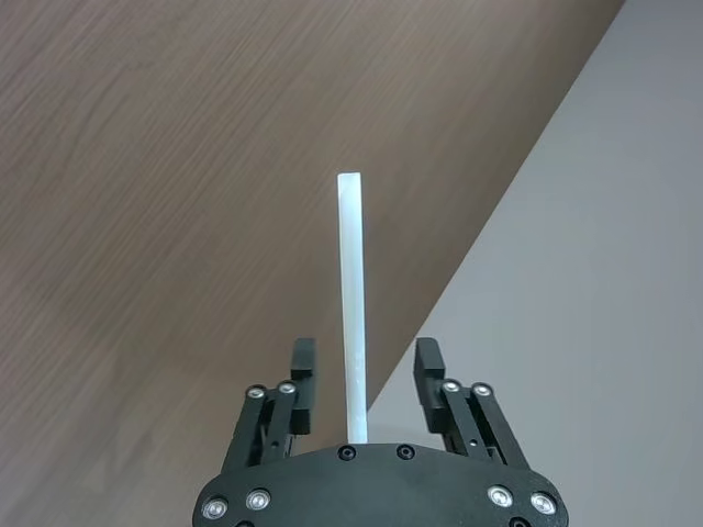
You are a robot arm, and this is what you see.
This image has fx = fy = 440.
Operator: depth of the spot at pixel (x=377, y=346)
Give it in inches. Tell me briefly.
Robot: It's roughly 27.6 inches from the lens.
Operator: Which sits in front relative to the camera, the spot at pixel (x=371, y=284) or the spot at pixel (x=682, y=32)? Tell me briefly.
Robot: The spot at pixel (x=371, y=284) is closest.
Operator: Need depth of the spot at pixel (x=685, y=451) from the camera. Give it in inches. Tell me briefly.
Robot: 23.3 inches, roughly.
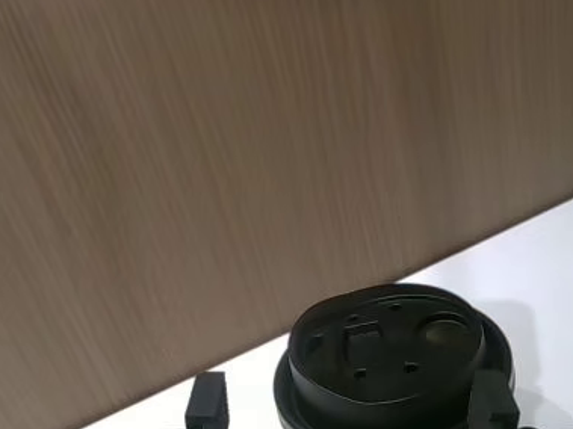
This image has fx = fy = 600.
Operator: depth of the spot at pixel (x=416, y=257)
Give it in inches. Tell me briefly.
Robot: It's roughly 17.1 inches from the lens.
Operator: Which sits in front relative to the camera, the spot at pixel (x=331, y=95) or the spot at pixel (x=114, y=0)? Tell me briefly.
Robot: The spot at pixel (x=114, y=0) is closest.
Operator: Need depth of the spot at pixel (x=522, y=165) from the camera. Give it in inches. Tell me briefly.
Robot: 17.5 inches, roughly.
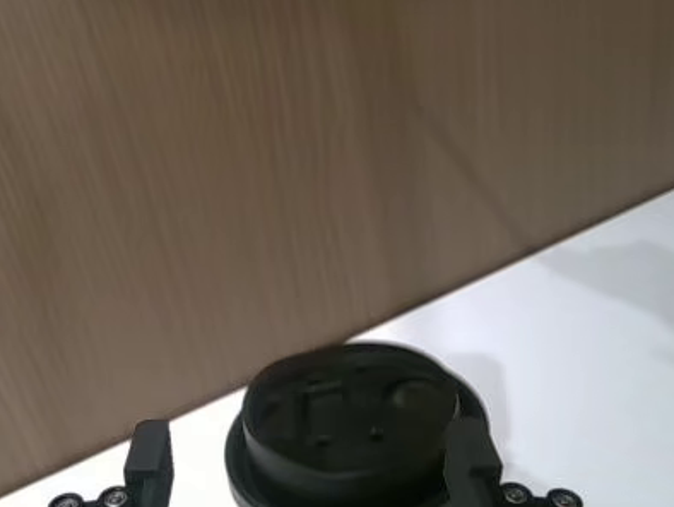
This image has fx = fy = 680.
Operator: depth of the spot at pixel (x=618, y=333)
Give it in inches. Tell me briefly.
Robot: It's roughly 16.9 inches from the lens.
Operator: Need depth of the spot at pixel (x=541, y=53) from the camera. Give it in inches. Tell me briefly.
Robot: 17.6 inches, roughly.
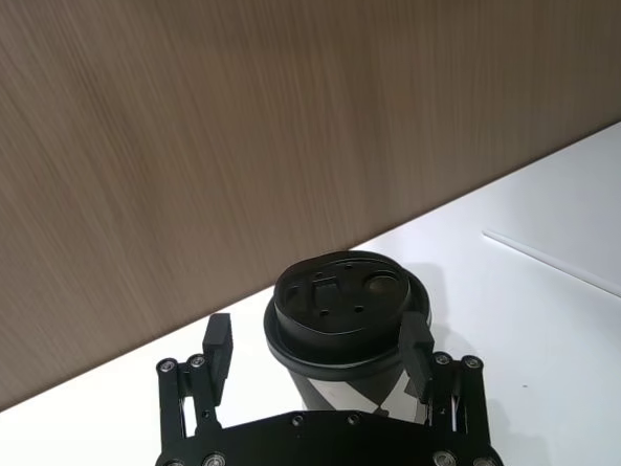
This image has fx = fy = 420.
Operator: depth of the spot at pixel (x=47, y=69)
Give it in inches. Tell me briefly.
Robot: It's roughly 10.6 inches from the lens.
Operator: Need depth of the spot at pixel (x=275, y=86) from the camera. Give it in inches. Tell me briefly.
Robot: 13.3 inches, roughly.
